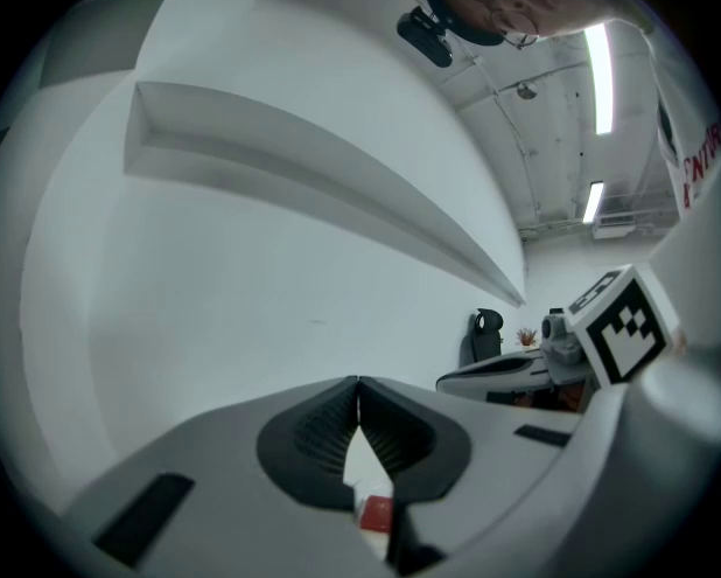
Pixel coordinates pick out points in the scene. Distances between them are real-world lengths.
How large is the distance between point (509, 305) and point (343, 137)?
9.463 ft

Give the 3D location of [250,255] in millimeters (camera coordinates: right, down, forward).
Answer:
(-250, -77, 358)

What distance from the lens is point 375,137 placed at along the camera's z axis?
0.403m

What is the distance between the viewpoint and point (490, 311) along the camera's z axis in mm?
1079

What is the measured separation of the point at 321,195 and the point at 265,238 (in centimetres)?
21.0

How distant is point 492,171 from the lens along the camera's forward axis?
1.785 m

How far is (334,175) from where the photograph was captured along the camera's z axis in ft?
1.556

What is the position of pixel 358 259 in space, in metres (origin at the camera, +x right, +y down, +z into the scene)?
(-0.005, -0.091, 0.540)

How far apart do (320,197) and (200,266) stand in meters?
0.355

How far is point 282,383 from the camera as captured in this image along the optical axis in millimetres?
382

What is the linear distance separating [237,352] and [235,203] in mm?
338

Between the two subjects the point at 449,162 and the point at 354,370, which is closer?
the point at 354,370

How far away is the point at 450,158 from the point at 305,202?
2.753 feet

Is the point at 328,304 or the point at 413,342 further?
the point at 413,342

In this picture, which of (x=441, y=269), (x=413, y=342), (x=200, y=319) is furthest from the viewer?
(x=441, y=269)

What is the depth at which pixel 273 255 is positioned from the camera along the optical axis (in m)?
0.391

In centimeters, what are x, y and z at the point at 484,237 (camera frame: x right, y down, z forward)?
(77.1, -32.1, 93.8)

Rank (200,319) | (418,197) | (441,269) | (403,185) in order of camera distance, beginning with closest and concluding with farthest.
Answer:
(200,319)
(403,185)
(418,197)
(441,269)

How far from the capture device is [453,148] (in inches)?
31.92

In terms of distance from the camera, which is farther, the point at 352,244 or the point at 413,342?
the point at 413,342

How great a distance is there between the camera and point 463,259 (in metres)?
1.054

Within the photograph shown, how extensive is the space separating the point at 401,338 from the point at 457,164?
0.998 meters

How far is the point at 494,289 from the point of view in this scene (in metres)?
1.549
